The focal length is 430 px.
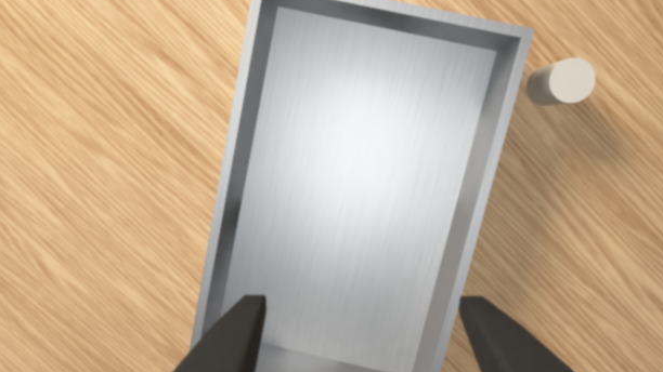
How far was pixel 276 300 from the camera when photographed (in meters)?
0.350

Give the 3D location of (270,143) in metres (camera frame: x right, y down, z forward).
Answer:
(-0.048, -0.033, 0.333)

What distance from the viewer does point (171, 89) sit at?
336mm

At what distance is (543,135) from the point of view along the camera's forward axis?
0.322 m

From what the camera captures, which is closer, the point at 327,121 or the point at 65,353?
the point at 327,121

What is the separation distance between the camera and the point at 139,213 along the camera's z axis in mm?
351

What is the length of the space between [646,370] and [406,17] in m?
0.331

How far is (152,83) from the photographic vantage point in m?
0.336

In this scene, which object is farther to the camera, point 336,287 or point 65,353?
point 65,353

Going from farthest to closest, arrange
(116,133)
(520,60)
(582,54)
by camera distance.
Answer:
1. (116,133)
2. (582,54)
3. (520,60)

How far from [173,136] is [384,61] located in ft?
0.574

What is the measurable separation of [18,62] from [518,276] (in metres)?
0.432

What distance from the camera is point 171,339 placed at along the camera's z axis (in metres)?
0.365

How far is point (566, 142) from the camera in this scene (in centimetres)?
32.2

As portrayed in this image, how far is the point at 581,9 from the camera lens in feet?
1.013

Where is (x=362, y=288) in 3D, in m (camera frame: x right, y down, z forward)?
(0.025, 0.082, 0.344)

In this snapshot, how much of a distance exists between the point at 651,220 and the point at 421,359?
0.667ft
